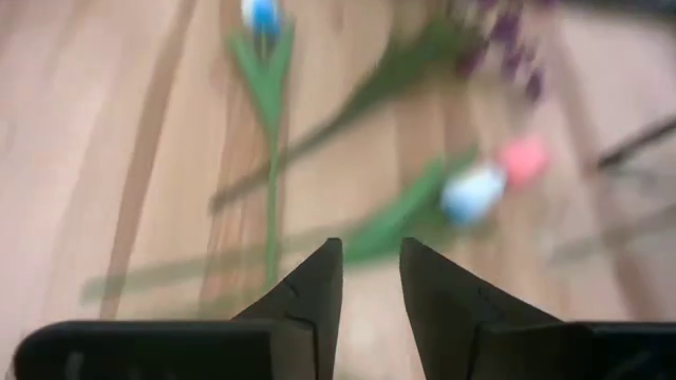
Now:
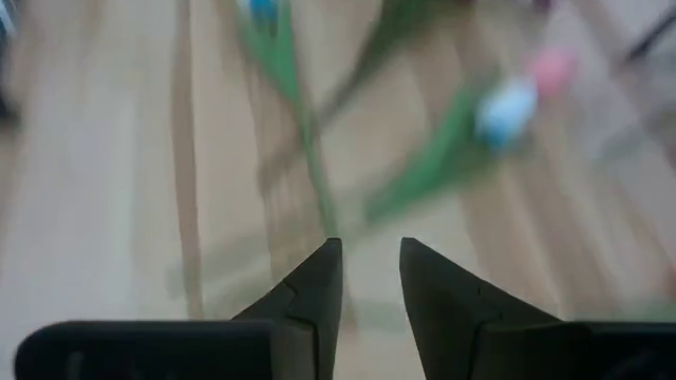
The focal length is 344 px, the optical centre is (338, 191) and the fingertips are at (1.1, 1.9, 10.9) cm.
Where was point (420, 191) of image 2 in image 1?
[372, 250]
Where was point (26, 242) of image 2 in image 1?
out of view
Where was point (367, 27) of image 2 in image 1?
[364, 72]
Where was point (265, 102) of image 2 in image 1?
[242, 127]
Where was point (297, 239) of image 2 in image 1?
[236, 272]
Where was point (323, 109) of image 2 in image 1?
[297, 145]
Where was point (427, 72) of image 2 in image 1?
[409, 133]
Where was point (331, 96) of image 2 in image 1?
[308, 133]
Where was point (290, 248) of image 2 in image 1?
[227, 279]
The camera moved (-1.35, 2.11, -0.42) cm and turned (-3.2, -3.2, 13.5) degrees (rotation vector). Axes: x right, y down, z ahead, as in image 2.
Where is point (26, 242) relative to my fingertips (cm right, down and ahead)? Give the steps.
In image 1: out of view, so can't triangulate
Depth ~ 21.8 cm
Right of the camera ~ -20.1 cm
Down from the camera ~ 3.3 cm
From the fingertips = (right, down, depth) - fingertips = (-20.1, 3.3, 21.8) - (1.1, 1.9, 10.9) = (-21.2, 1.4, 10.9) cm
Would the fingertips close on that exact spot? no
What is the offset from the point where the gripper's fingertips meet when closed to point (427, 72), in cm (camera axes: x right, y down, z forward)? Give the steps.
In image 1: (409, 133)
Lens distortion: small
Without the rotation = (409, 133) rotated by (3.2, 3.2, -13.5) degrees = (412, 95)
Shift in y = 95 - 72 = 23 px
Pixels from centre = 95 - 191 = -96 px
Depth = (focal length * move down - pixels from centre * move ahead) / shift = (344 * 2.11 - (-96) * (-0.42)) / 23 = (725.84 - 40.32) / 23 = 685.52 / 23 = 29.8 cm
Right of the camera = (x - centre x) * depth / focal length = (427 - 338) * 29.8 / 344 = 7.7 cm
Down from the camera = (y - centre y) * depth / focal length = (72 - 191) * 29.8 / 344 = -10.3 cm
From the fingertips = (right, down, depth) - fingertips = (7.7, -10.3, 29.8) - (1.1, 1.9, 10.9) = (6.6, -12.2, 18.9) cm
Would the fingertips close on that exact spot? no
